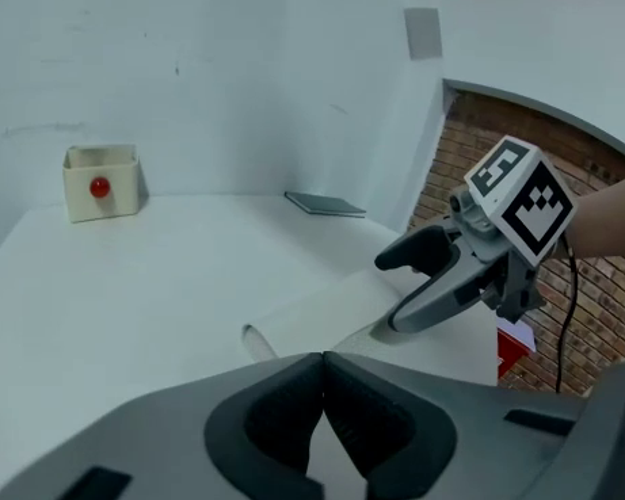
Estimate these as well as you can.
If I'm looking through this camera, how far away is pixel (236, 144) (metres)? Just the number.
0.458
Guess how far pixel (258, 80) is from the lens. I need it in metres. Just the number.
0.407
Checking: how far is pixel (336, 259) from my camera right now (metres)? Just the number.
0.345
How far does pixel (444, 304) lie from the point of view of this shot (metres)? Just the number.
0.139
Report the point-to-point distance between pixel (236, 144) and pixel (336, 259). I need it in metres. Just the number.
0.375
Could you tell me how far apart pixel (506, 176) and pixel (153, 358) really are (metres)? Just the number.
0.297
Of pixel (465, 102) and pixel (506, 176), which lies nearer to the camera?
pixel (506, 176)
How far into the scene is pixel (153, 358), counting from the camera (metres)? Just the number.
0.125
